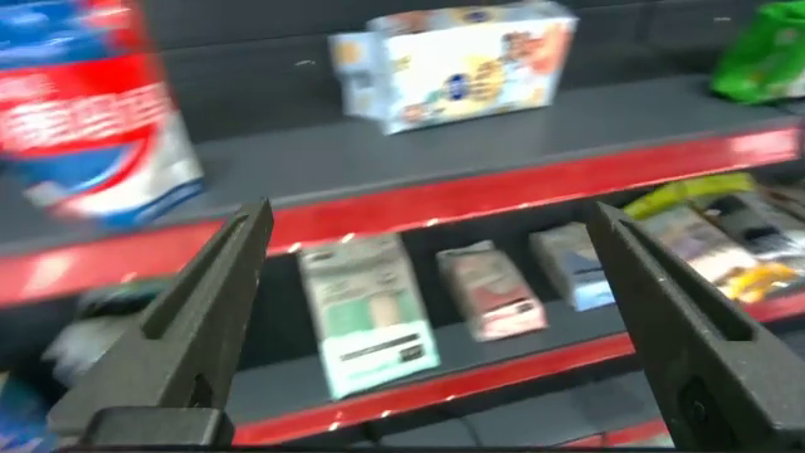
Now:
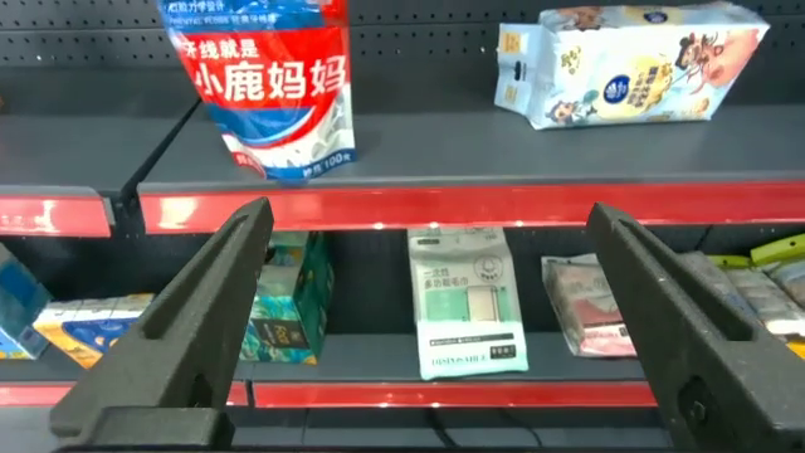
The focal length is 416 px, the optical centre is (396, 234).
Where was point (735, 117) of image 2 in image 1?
[570, 100]
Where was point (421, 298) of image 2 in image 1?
[323, 316]
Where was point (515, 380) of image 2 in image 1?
[430, 377]
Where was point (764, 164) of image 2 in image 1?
[588, 141]
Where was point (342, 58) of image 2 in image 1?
[159, 86]
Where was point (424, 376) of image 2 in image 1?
[336, 395]
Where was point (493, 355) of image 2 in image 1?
[404, 358]
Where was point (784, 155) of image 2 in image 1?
[604, 131]
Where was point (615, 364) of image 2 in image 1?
[517, 341]
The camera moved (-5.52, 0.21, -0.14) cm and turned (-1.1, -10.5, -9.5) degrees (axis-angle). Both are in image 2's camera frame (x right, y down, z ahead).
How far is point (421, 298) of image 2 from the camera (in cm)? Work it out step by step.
Same point in image 1: (323, 316)
Lens distortion: small
With the camera's turn undone = (323, 316) rotated by (1.1, 10.5, 9.5) degrees = (388, 300)
Parallax in x = 388 − 421 = -33 px
Pixels from centre = 388 − 396 = -8 px
Depth = (focal length × move right − pixels from centre × move ahead) ÷ parallax = (416 × (-5.52) − (-8) × (-0.14)) ÷ (-33) = (-2296.32 − 1.12) ÷ (-33) = -2297.44 ÷ (-33) = 69.6 cm
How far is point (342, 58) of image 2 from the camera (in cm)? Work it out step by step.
Same point in image 1: (159, 86)
Lens distortion: small
With the camera's turn undone = (159, 86) rotated by (1.1, 10.5, 9.5) degrees = (275, 60)
Parallax in x = 275 − 342 = -67 px
Pixels from centre = 275 − 396 = -121 px
Depth = (focal length × move right − pixels from centre × move ahead) ÷ parallax = (416 × (-5.52) − (-121) × (-0.14)) ÷ (-67) = (-2296.32 − 16.94) ÷ (-67) = -2313.26 ÷ (-67) = 34.5 cm
